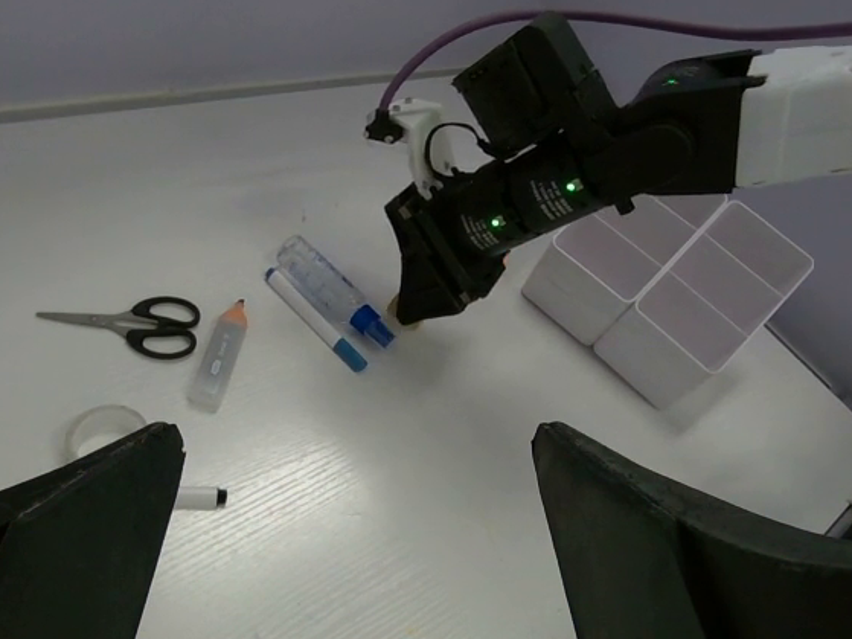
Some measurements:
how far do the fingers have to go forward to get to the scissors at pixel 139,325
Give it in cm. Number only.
23.1

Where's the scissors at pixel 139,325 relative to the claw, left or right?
left

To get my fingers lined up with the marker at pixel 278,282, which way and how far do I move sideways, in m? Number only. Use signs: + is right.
-0.080

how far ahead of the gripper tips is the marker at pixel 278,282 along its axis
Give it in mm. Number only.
300

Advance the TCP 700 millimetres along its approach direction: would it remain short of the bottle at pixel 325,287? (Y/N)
N

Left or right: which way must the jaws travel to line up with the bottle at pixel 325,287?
left

